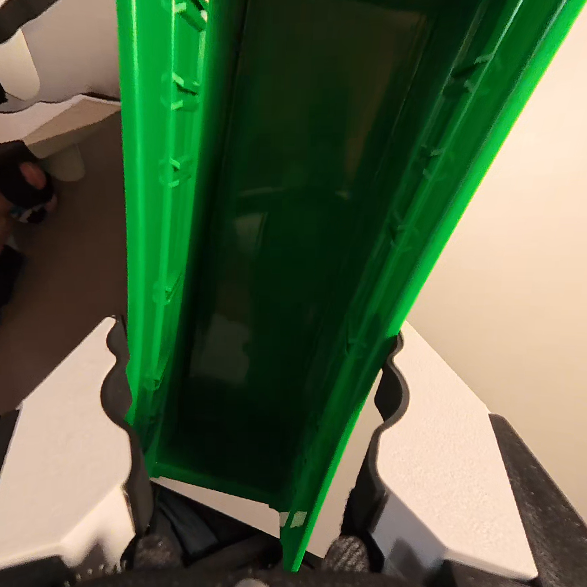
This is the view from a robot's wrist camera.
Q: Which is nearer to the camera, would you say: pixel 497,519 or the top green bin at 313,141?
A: Pixel 497,519
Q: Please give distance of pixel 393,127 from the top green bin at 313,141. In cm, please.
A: 3.6 cm
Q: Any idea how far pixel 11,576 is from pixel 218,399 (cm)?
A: 18.8 cm
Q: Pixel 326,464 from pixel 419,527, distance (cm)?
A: 9.8 cm
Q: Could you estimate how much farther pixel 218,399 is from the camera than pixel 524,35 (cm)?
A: 12.5 cm
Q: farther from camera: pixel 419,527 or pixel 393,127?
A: Pixel 393,127
